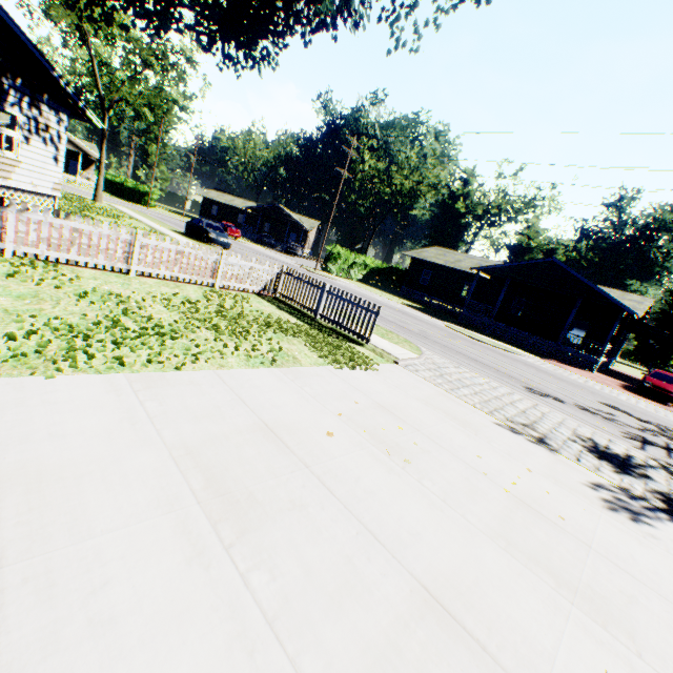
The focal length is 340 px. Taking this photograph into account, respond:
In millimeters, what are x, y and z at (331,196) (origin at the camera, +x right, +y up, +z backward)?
(-951, 28212, -67625)

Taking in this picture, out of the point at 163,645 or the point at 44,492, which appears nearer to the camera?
the point at 163,645

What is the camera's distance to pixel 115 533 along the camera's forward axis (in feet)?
7.98

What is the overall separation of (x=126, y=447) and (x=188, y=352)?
2.56 meters

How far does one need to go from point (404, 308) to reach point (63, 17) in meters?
30.8

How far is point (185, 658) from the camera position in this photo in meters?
1.89

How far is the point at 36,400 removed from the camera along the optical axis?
350 cm

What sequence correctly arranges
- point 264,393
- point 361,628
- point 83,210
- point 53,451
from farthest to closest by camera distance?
point 83,210
point 264,393
point 53,451
point 361,628

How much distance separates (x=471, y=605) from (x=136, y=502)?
2879mm

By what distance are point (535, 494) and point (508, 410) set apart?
368cm

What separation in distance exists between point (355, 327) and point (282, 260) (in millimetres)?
24450

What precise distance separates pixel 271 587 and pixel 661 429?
15.5m

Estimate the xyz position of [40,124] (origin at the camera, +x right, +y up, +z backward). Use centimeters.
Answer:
(-1153, 825, -1311)

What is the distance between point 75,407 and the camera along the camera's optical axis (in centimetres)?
358

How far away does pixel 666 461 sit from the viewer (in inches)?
330

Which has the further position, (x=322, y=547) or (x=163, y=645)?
(x=322, y=547)

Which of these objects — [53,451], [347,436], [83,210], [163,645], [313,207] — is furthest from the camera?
[313,207]

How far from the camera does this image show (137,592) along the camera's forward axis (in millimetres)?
2121

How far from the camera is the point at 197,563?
7.91ft

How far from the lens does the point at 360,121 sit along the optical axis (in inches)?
2566

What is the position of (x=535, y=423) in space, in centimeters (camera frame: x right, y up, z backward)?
(470, -205, -793)

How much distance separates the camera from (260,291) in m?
12.6

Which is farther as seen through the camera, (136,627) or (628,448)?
(628,448)
